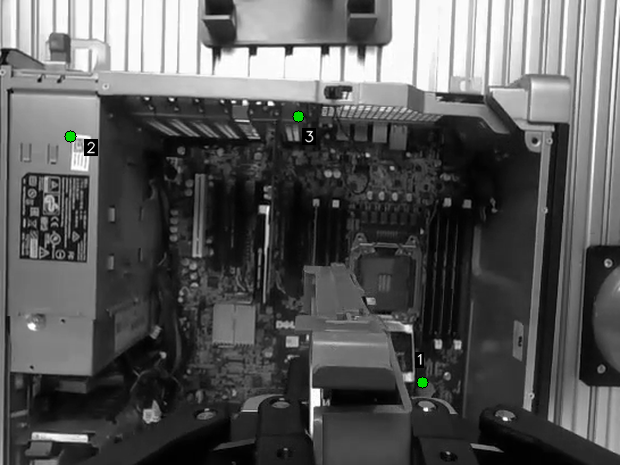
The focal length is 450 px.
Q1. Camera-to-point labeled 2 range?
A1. Roughly 13 inches.

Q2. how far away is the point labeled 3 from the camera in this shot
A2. I'd say 14 inches.

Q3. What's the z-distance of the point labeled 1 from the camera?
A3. I'd estimate 19 inches.

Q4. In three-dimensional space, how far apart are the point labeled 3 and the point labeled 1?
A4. It's about 12 inches.

